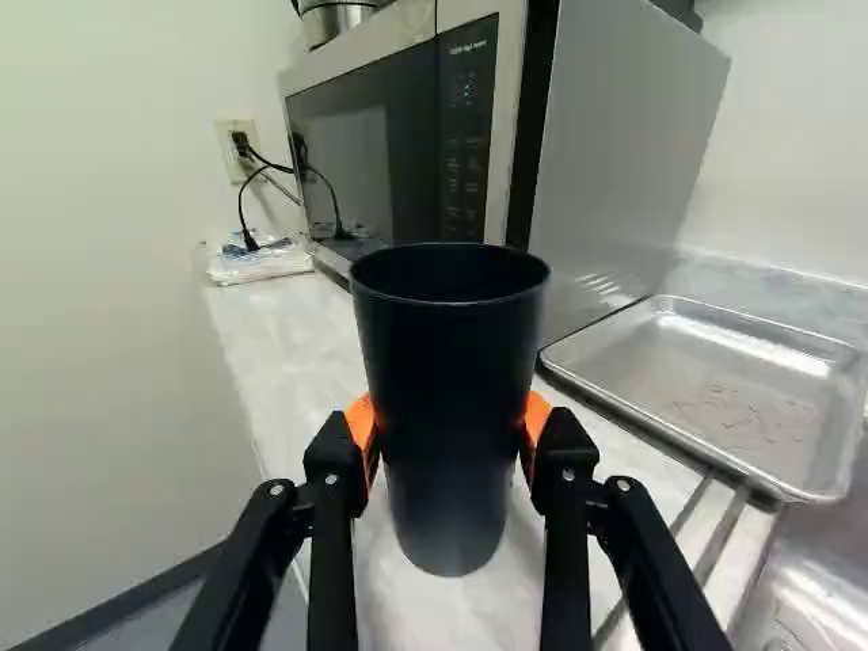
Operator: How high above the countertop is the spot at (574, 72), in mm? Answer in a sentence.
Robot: Measured up from the countertop, the spot at (574, 72) is at 260 mm.
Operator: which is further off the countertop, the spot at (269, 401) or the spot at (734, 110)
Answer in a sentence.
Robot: Of the spot at (269, 401) and the spot at (734, 110), the spot at (734, 110) is higher.
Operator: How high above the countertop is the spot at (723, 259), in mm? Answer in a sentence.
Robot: The spot at (723, 259) is 81 mm above the countertop.
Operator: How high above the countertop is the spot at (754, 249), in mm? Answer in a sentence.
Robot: Measured up from the countertop, the spot at (754, 249) is at 98 mm.
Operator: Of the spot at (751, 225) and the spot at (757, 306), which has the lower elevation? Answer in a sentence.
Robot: The one that's lower is the spot at (757, 306).
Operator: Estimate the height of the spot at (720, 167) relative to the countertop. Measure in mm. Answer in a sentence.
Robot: Relative to the countertop, the height of the spot at (720, 167) is 199 mm.
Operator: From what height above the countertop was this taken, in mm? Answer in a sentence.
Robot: The lens's height over the countertop is 209 mm.
